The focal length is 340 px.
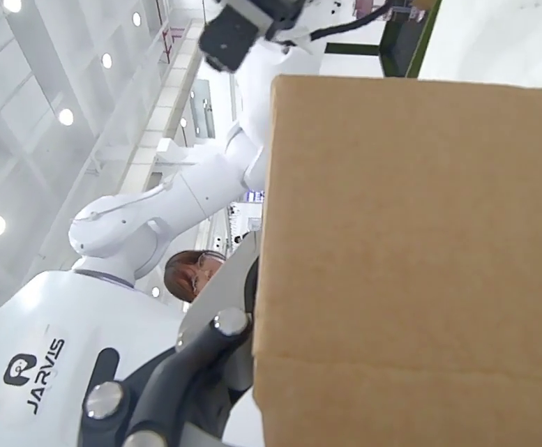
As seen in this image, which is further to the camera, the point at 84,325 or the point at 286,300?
the point at 84,325

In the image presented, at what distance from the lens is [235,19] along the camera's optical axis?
6.13 inches

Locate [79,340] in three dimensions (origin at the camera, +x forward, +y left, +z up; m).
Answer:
(0.348, 0.207, -0.125)

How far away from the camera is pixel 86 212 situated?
1.716 feet

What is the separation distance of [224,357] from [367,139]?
2.47 inches

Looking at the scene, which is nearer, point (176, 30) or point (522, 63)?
point (522, 63)

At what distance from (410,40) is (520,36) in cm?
71.6

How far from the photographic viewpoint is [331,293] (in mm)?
61

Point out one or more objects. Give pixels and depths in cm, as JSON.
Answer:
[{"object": "carton", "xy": [440, 326], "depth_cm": 5.7}]

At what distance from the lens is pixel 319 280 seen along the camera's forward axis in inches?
2.47

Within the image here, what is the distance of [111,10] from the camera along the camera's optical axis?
5.463 meters

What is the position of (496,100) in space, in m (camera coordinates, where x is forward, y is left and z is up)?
(0.088, -0.062, 0.035)

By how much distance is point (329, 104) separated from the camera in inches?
3.49

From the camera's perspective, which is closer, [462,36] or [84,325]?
[84,325]

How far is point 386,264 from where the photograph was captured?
6.4 cm

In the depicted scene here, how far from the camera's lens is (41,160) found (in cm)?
460.2

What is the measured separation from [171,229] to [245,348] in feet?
1.634

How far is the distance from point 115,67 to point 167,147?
65.75 inches
